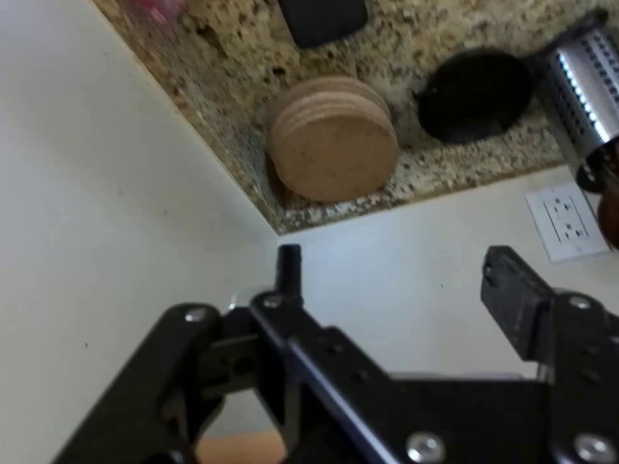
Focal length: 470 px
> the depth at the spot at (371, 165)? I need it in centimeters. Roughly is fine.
69 cm
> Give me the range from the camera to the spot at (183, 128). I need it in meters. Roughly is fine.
0.57 m
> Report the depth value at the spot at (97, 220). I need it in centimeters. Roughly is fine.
40 cm
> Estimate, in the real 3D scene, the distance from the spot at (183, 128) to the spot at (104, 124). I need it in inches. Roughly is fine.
6 in
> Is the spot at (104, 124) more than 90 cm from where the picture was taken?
nope
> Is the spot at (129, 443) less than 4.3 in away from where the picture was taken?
yep
